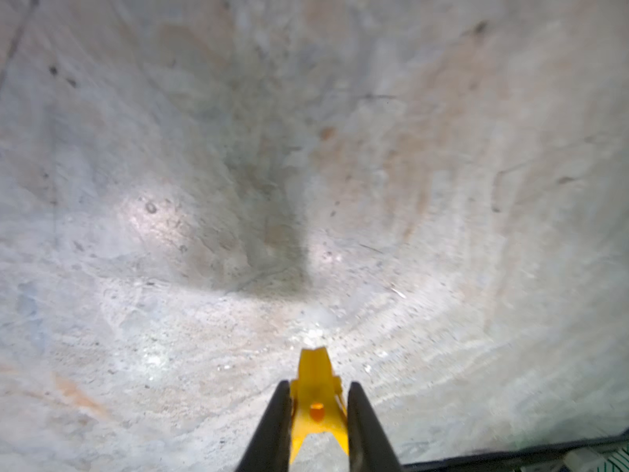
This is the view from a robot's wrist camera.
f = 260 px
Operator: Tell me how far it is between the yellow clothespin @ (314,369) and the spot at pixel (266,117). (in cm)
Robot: 8.1 centimeters
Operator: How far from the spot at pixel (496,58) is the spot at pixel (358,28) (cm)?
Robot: 5.4 centimeters
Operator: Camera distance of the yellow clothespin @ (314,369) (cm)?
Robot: 9.0 centimeters
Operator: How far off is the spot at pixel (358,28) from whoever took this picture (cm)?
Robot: 8.2 centimeters
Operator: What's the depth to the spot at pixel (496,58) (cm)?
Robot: 9.7 centimeters
